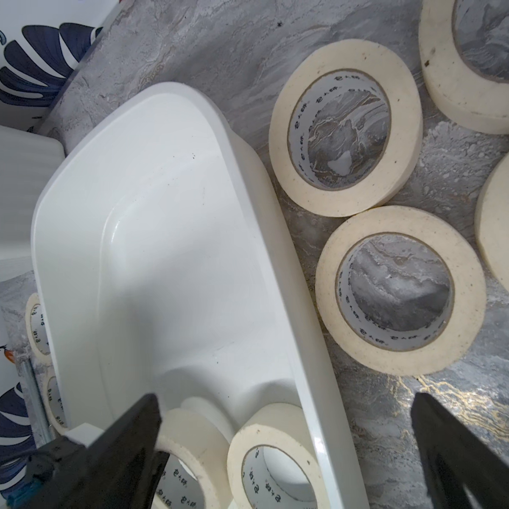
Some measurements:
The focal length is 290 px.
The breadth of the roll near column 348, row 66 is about 11.5 cm.
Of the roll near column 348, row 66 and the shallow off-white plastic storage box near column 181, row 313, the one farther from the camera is the shallow off-white plastic storage box.
